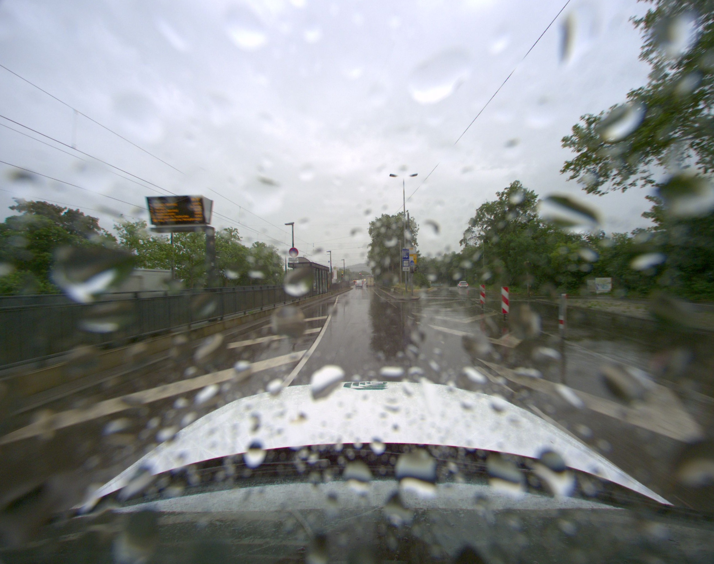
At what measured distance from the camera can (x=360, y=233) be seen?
22.1 m

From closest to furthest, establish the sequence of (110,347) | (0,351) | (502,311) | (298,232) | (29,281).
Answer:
1. (0,351)
2. (110,347)
3. (502,311)
4. (298,232)
5. (29,281)

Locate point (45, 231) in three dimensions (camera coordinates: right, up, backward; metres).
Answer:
(-33.41, 5.14, -28.22)

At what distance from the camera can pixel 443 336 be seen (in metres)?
10.7

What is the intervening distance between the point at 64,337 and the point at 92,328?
1.27 ft

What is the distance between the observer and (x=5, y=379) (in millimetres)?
3172

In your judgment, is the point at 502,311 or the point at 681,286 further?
the point at 681,286

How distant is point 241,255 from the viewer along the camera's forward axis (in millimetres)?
56513

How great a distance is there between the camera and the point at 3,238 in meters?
27.6

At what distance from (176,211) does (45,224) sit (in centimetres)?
3551

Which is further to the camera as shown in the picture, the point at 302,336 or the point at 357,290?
the point at 357,290

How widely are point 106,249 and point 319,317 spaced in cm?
3566

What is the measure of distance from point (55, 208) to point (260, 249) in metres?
38.1

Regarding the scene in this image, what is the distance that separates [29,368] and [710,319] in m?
16.6

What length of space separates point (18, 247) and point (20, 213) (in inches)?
404

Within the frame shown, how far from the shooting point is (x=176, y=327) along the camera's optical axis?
6.08 m

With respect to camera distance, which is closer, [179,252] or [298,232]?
[298,232]

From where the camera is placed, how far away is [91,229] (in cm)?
3433

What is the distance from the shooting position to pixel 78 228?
33959 mm

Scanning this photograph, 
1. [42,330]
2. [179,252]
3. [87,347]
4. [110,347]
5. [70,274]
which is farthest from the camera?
[179,252]

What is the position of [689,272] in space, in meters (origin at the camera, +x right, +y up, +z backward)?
(20.06, 0.50, -16.38)

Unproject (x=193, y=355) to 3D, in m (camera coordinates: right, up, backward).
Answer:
(-3.60, -1.58, -5.72)

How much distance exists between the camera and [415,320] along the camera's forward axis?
41009mm
